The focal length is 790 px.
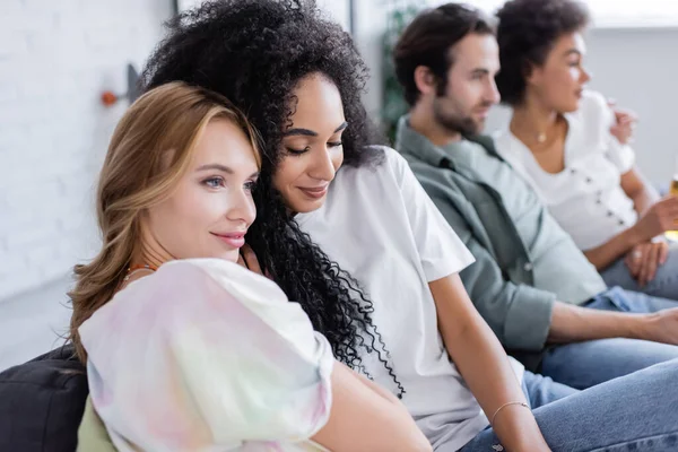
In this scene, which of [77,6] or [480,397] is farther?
[77,6]

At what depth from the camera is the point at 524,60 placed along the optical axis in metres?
2.20

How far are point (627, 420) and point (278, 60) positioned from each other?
70 centimetres

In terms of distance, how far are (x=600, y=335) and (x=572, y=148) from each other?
0.71 metres

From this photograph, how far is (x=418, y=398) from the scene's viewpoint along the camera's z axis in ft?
4.21

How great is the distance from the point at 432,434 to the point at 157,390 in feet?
1.92

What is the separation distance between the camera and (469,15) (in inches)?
72.9

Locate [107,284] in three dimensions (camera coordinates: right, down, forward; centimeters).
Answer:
(-30, 7, 100)

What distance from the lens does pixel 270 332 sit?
802 millimetres

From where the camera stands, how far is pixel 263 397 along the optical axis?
799 millimetres

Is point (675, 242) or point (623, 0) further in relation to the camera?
point (623, 0)

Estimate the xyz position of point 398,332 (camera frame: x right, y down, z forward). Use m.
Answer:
(0.10, 0.17, 1.27)

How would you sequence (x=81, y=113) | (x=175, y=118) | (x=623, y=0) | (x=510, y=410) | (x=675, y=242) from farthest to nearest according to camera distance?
(x=623, y=0) → (x=81, y=113) → (x=675, y=242) → (x=510, y=410) → (x=175, y=118)

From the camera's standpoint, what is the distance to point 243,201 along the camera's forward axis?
1.00m

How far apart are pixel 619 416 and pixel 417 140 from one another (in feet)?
2.71

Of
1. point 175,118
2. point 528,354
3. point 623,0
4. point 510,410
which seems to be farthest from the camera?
point 623,0

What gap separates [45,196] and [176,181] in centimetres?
162

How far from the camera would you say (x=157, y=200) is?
37.5 inches

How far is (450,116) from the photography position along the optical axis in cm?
186

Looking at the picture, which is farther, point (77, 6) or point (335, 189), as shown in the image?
point (77, 6)

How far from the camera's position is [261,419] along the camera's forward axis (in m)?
0.79

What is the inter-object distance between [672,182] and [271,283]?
152 centimetres

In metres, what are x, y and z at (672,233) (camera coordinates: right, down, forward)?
(0.91, 0.02, 2.14)
